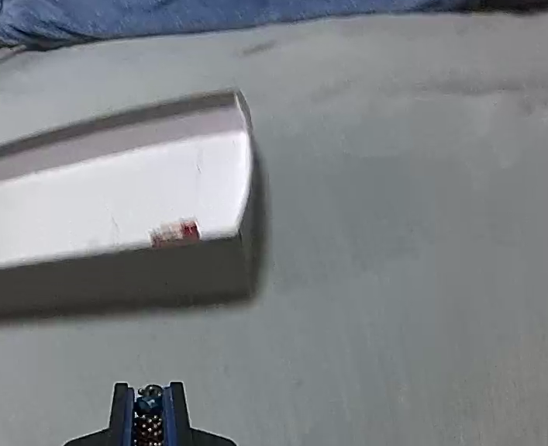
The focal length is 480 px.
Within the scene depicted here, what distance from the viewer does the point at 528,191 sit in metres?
0.278

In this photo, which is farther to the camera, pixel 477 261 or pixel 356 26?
pixel 356 26

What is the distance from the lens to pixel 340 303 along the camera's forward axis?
0.714ft

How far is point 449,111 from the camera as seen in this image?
1.279 feet

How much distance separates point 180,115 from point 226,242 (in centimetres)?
19.2

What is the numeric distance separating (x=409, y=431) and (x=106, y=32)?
0.973 m

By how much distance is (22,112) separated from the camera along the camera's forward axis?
0.580 m

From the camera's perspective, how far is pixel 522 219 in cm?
25.5

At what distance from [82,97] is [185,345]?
0.479 meters

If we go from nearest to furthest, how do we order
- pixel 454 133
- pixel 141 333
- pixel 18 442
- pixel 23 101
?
pixel 18 442 → pixel 141 333 → pixel 454 133 → pixel 23 101

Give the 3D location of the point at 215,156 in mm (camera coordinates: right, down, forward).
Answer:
(-42, -49, 348)

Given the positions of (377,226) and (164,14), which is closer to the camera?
(377,226)

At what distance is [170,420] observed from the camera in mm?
97

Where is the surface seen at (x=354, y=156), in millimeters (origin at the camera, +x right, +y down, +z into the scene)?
(59, -47, 336)

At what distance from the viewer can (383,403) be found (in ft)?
0.560

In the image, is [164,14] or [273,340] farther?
[164,14]

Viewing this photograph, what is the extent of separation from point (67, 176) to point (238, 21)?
63.1 cm

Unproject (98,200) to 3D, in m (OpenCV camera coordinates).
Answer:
(-0.123, -0.017, 0.322)

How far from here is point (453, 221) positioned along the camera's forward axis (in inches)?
10.24

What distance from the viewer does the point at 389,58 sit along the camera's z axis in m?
0.534

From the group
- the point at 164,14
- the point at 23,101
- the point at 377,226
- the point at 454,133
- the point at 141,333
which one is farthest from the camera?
the point at 164,14

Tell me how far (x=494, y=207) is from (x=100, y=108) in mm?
428

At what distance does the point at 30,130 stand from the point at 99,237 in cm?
30.3
